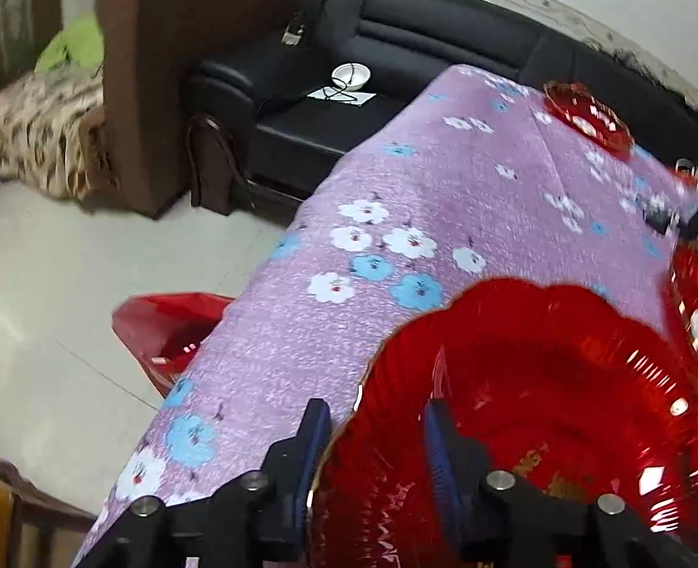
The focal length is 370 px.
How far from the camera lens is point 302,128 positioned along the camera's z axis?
1.00 metres

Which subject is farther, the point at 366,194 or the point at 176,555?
the point at 366,194

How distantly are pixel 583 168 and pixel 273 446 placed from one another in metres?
0.43

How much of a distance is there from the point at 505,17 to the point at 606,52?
0.50 metres

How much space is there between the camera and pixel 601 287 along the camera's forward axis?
22.0 cm

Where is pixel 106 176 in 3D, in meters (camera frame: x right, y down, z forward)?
(-0.884, -0.402, 1.097)

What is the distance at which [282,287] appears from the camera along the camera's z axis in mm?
171

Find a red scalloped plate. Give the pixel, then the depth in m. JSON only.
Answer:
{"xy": [559, 399], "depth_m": 0.147}

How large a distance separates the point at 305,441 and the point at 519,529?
59mm

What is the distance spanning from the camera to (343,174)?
23.9 centimetres

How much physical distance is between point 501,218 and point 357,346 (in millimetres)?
147

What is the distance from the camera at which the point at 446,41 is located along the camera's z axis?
1118 millimetres

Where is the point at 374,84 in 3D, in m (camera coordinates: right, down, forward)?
(0.079, -0.741, 1.230)

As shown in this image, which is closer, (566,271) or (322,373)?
(322,373)

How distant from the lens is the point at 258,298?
167 mm

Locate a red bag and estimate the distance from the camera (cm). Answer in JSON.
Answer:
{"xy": [167, 334], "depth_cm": 71.9}

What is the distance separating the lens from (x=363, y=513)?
0.10 meters

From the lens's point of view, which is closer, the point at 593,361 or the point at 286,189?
the point at 593,361

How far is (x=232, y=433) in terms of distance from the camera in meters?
0.12

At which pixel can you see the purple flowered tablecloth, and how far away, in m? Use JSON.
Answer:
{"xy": [439, 195], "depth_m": 0.231}

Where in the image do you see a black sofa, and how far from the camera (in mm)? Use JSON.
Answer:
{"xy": [439, 44], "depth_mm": 1127}
